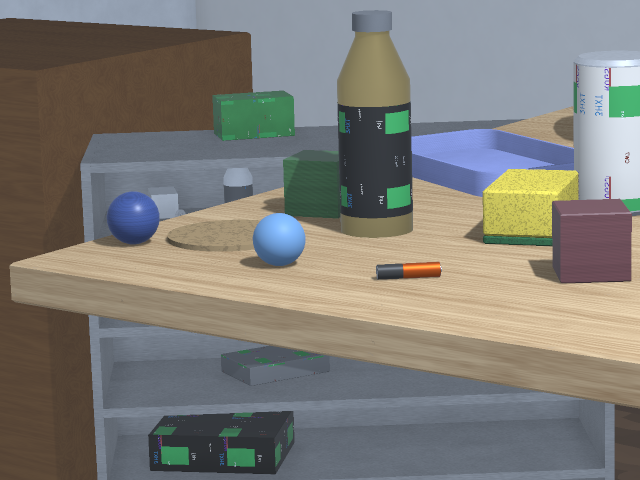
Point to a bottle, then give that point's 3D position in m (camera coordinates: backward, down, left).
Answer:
(374,133), at (-1.577, -0.079, -0.041)

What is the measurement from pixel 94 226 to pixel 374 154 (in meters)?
1.805

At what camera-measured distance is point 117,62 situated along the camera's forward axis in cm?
370.1

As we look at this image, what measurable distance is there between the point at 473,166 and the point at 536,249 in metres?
0.321

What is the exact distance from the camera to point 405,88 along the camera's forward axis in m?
1.583

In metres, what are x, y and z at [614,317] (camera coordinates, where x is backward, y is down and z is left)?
(-1.344, 0.049, -0.187)

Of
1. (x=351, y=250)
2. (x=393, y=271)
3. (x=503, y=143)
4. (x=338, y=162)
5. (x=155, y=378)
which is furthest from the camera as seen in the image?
(x=155, y=378)

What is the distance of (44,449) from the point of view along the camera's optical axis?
3.704 m

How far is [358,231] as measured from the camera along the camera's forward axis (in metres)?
1.598

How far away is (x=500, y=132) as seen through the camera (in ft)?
6.304

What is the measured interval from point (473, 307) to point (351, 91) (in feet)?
0.859

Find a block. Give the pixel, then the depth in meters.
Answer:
(591,241), 1.428 meters

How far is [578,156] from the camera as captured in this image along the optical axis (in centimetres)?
164.9

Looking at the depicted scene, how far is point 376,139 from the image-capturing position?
1.578 m

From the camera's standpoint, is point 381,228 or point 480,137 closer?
point 381,228

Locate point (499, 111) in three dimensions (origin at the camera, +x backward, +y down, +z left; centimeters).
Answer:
(-461.8, -28.0, -39.1)

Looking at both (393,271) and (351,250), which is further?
(351,250)

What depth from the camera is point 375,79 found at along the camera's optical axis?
157.0cm

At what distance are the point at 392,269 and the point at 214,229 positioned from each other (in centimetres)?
21.2
